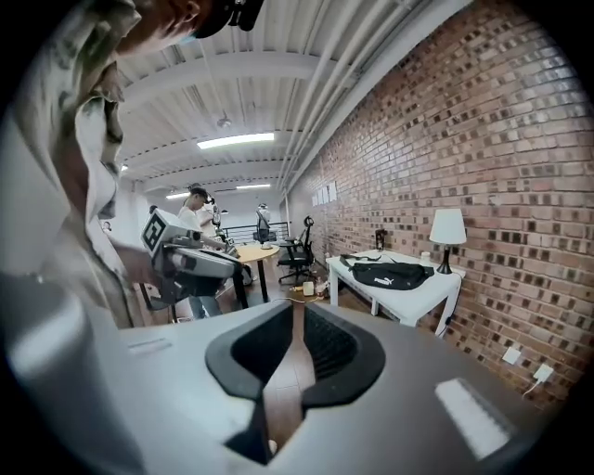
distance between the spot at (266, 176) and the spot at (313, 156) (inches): 90.4
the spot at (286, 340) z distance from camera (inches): 3.6
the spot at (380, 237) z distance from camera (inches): 46.9
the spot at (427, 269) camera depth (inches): 25.3
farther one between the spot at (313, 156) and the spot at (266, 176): spot at (266, 176)
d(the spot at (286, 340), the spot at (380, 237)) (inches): 52.4
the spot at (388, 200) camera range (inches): 44.5
